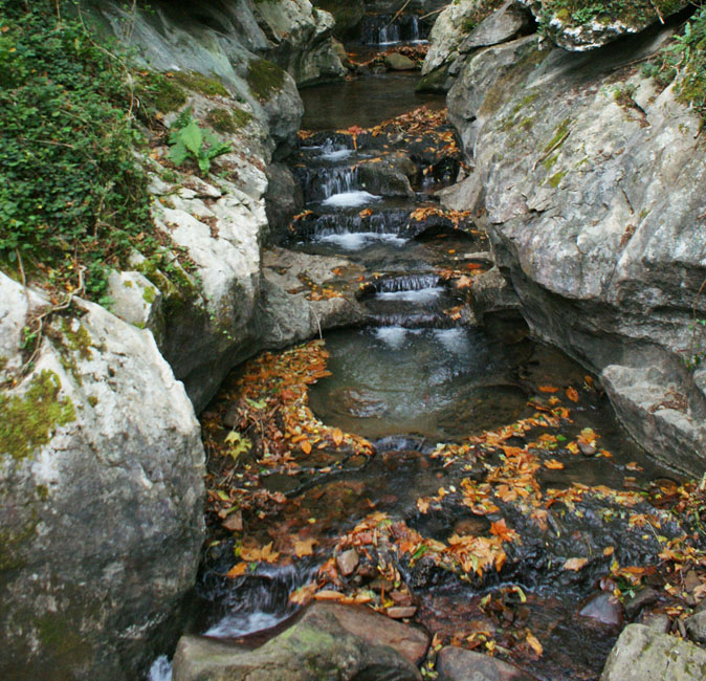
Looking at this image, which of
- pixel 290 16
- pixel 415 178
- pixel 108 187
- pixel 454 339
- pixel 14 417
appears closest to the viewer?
pixel 14 417

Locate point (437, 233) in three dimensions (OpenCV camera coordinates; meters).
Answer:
(1.70, -2.16, 11.55)

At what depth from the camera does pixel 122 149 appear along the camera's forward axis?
5.73 meters

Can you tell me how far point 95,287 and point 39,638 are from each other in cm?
256

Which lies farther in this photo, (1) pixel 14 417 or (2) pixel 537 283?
(2) pixel 537 283

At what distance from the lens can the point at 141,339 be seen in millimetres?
4609

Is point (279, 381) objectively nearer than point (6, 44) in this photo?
No

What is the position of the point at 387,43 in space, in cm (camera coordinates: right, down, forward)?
(154, -1342, 2594)

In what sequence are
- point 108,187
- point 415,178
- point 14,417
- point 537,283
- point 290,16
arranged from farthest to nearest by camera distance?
point 290,16
point 415,178
point 537,283
point 108,187
point 14,417

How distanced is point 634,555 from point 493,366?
347cm

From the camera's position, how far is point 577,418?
264 inches

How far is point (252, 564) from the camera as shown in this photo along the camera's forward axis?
4895 millimetres

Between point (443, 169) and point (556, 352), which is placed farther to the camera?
point (443, 169)

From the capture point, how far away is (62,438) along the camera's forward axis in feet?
12.5

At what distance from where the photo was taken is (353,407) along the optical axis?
725 centimetres

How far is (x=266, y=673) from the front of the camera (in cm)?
371

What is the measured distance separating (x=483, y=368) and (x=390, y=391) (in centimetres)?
141

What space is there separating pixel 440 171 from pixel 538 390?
26.2 feet

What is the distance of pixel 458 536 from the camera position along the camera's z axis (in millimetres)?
5117

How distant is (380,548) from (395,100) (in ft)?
55.2

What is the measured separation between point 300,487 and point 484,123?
28.7 ft

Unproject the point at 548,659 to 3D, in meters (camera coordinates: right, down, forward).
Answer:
(1.44, 2.35, 4.23)

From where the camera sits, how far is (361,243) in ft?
37.8
